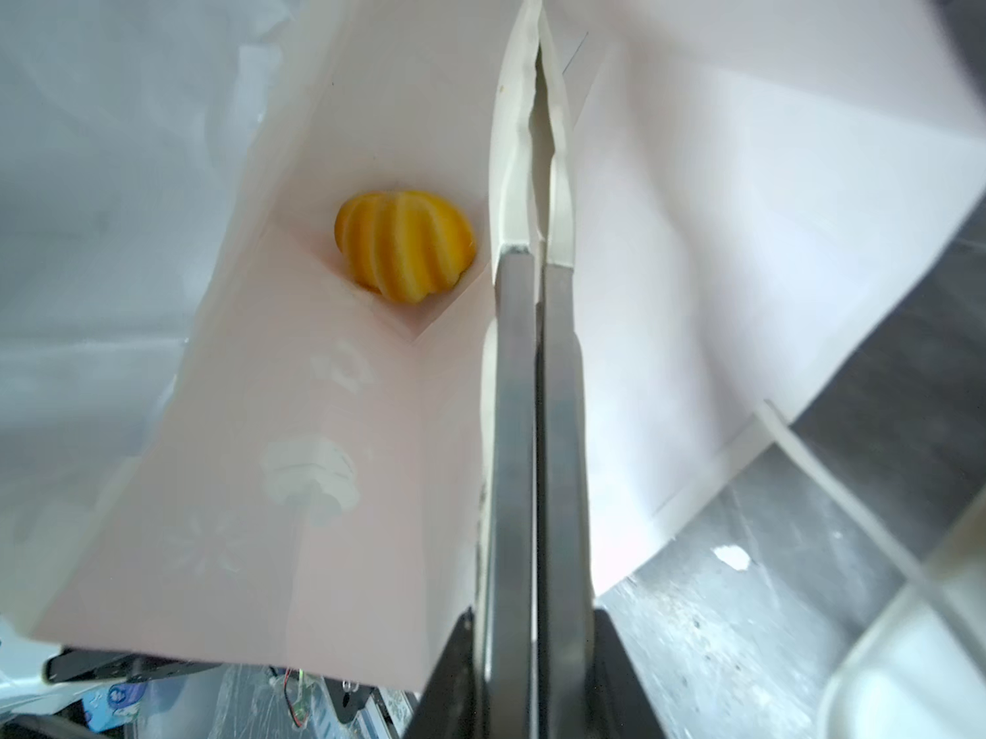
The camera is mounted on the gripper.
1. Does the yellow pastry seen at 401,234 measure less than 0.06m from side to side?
no
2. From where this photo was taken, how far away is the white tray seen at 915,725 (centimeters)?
13.8cm
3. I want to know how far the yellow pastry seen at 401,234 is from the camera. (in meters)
0.277m
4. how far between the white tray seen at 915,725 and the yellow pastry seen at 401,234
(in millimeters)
307mm
